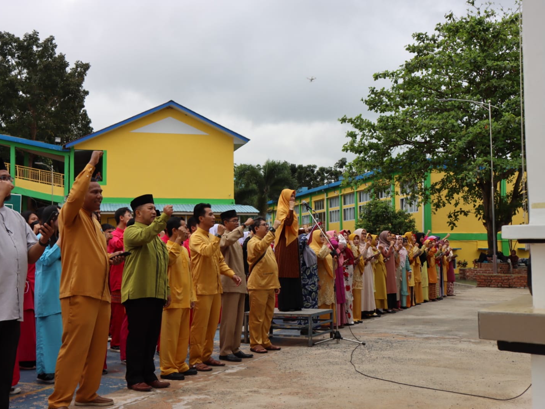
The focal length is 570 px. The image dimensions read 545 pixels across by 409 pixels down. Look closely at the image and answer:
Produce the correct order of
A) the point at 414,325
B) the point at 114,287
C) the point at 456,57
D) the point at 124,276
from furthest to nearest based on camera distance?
1. the point at 456,57
2. the point at 414,325
3. the point at 114,287
4. the point at 124,276

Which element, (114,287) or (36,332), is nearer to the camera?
(36,332)

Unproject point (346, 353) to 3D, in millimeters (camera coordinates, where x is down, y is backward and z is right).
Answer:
(2070, -7966, 1028)

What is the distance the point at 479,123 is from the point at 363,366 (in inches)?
667

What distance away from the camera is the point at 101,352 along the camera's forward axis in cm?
489

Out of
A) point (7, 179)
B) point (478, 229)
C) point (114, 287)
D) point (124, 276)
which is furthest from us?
point (478, 229)

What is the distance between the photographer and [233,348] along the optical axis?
7.51 m

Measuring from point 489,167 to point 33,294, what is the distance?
18.8 metres

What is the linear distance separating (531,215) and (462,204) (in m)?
34.2

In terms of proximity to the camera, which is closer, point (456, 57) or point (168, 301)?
point (168, 301)

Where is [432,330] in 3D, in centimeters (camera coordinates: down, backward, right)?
(227, -1036, 289)

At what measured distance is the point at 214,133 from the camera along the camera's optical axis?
27569mm

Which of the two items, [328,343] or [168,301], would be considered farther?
[328,343]

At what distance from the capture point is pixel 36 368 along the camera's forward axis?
21.6ft

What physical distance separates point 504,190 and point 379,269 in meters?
26.7

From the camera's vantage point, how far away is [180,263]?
20.9 ft

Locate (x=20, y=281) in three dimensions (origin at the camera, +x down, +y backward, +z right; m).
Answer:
(0.52, -3.81, -1.70)

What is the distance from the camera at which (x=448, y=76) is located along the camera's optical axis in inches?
937

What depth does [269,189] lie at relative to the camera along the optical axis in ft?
118

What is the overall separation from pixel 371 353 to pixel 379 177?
57.6ft

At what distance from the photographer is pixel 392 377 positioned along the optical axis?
6.40m

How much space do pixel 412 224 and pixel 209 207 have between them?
28413 mm

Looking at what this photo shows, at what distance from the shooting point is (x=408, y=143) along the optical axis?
24.1m
